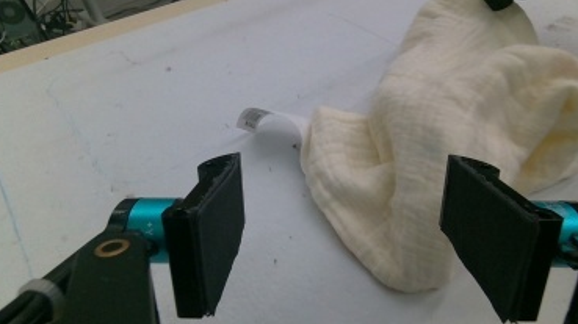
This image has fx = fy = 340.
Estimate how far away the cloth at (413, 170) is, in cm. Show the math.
Actual size ≈ 16.4 cm
Opposite edges: (342, 240), (541, 47)
Size in the image = sqrt((541 - 342)^2 + (240 - 47)^2) = 277 px
Depth = focal length * actual size / size in the image = 340 * 16.4 / 277 = 20.1 cm
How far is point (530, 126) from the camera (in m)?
0.201
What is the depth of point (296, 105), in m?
0.279
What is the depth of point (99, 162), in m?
0.236
